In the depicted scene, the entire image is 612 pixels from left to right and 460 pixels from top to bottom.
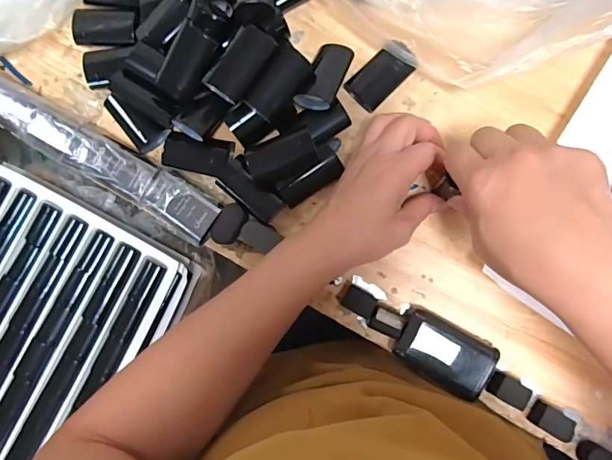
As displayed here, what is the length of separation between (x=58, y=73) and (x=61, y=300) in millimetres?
345

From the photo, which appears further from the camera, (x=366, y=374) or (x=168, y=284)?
(x=168, y=284)

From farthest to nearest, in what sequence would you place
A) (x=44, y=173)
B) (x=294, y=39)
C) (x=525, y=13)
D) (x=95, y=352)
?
(x=44, y=173) → (x=95, y=352) → (x=294, y=39) → (x=525, y=13)

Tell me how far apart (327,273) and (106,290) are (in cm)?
42.9

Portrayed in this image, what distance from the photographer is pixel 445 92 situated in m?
0.368

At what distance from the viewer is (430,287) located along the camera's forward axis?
0.358 metres

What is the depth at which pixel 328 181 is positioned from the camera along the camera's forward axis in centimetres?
36.9

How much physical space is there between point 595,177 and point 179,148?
31.6 cm

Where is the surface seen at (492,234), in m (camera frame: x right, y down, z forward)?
(0.111, 0.003, 0.251)

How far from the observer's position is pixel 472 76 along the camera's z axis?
33.4cm

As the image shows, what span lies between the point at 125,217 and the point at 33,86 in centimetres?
31.7

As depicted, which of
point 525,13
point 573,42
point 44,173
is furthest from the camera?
point 44,173

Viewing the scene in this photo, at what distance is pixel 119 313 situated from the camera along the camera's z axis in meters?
0.603

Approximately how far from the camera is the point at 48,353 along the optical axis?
1.984 ft

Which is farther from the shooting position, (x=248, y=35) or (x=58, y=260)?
(x=58, y=260)

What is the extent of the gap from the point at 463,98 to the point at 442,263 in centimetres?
14.4

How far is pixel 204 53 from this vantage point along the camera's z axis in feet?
1.108

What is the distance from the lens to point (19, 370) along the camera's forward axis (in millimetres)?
602

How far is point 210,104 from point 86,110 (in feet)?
0.393

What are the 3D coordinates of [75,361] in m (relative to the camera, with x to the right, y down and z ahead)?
(-0.330, 0.188, 0.601)

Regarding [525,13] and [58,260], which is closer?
[525,13]

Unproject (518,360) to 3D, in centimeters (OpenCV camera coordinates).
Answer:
(18.0, 11.1, 35.7)

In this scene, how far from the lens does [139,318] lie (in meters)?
0.598
